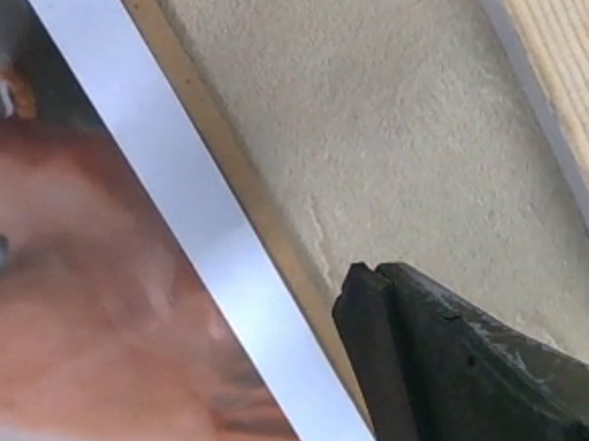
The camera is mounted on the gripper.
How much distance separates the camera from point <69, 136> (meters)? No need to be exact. 0.18
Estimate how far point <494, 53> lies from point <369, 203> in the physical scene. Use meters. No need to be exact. 0.04
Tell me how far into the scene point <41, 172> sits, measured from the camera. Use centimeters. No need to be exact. 18
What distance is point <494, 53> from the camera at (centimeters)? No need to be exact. 18
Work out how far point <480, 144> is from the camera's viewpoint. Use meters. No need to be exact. 0.19
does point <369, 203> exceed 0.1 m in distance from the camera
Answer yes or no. Yes.
